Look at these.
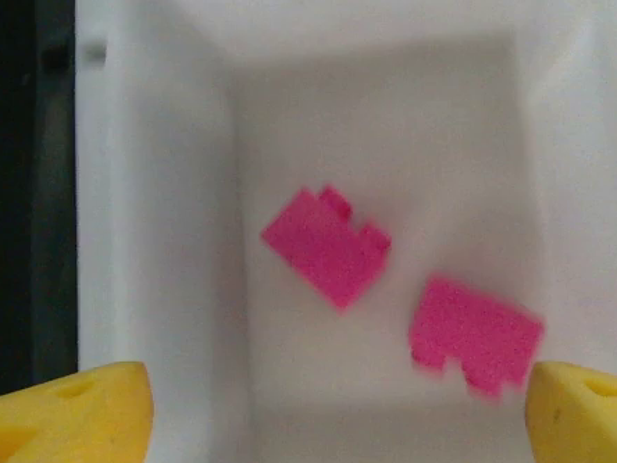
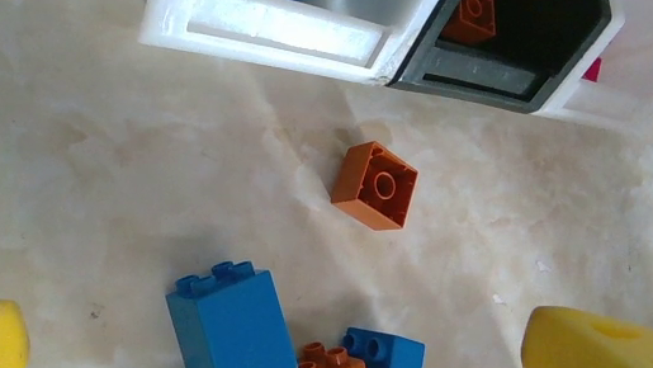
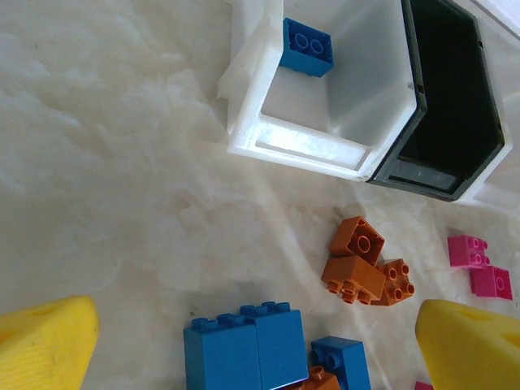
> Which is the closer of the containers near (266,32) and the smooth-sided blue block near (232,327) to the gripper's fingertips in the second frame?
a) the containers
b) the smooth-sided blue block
b) the smooth-sided blue block
